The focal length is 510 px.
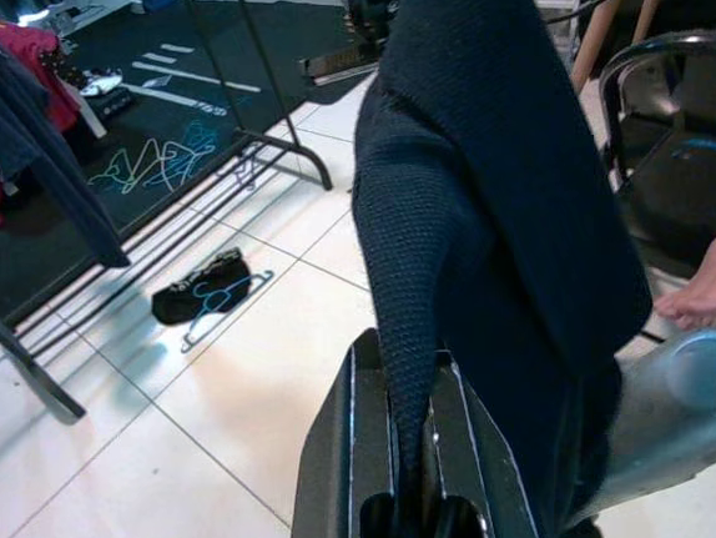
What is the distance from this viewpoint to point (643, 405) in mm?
359

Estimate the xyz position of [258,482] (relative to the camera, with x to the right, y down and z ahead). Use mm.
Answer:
(-189, 406, 955)

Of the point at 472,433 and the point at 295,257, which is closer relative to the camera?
the point at 472,433

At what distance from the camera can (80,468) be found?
1.03m

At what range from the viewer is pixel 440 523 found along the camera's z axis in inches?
2.46

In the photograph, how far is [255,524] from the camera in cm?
90.2

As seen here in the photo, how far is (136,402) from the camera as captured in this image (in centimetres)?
112.5

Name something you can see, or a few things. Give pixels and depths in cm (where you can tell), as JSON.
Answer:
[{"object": "black chair", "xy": [685, 114], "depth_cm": 69.8}, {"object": "clothes rack", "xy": [266, 68]}]

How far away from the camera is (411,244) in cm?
8.6

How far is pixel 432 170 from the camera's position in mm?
99

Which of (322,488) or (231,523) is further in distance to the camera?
(231,523)

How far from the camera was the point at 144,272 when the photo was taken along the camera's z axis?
4.723 feet

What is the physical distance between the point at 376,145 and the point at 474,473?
6.6 cm

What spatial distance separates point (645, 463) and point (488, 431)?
0.36m

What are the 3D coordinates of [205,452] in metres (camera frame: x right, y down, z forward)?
(-0.310, 0.371, 1.017)

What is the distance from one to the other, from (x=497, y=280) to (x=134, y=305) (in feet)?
4.59

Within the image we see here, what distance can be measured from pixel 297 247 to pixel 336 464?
1380 millimetres

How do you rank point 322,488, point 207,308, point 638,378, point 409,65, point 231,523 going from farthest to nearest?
point 207,308 → point 231,523 → point 638,378 → point 409,65 → point 322,488
